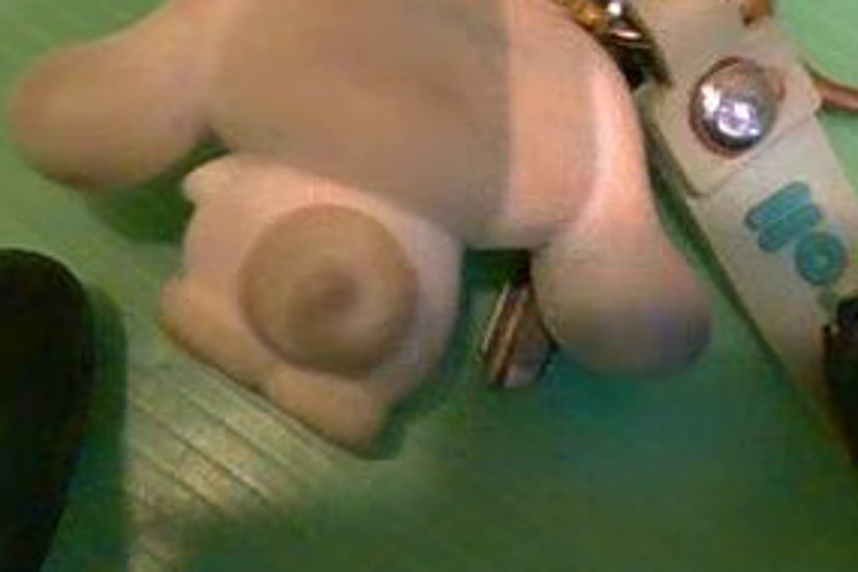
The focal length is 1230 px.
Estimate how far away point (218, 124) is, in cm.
9.4
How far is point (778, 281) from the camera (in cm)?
10.4
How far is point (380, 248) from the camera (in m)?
0.09
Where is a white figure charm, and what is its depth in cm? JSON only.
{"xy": [407, 106], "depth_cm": 9.0}
